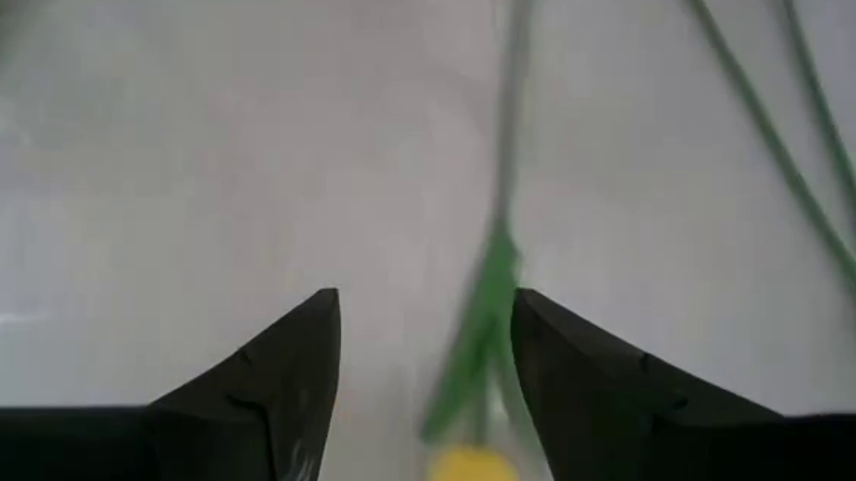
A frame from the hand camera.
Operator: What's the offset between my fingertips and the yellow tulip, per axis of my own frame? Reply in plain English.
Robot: 0.7 inches right, 3.4 inches down and 1.4 inches forward in the gripper frame.
